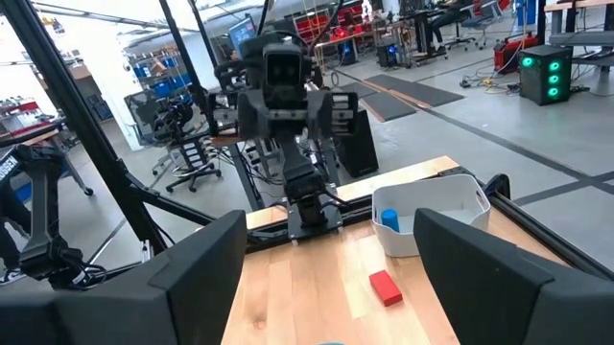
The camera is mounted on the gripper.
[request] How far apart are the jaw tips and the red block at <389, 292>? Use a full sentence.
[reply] The gap between the jaw tips and the red block at <389, 292> is about 43.0 cm.
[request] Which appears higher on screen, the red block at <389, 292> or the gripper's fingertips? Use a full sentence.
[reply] In the image, the gripper's fingertips appear higher than the red block at <389, 292>.
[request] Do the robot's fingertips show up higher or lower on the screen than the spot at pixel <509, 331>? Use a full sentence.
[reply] The robot's fingertips are higher in the image.
